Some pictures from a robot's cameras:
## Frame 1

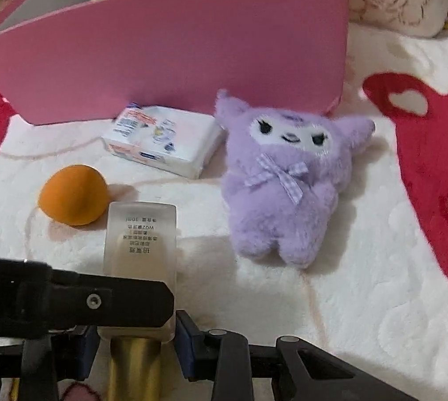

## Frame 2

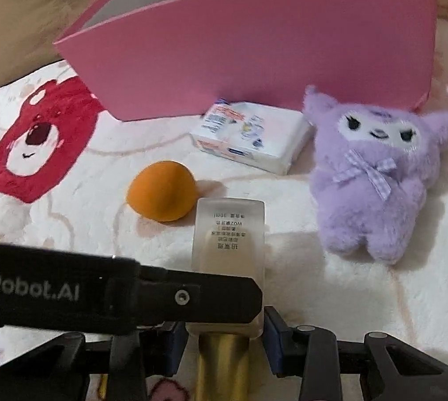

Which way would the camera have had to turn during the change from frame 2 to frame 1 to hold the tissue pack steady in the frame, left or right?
Left.

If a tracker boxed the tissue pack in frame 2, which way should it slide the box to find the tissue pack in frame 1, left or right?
Left.

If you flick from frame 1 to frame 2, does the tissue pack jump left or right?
Right.

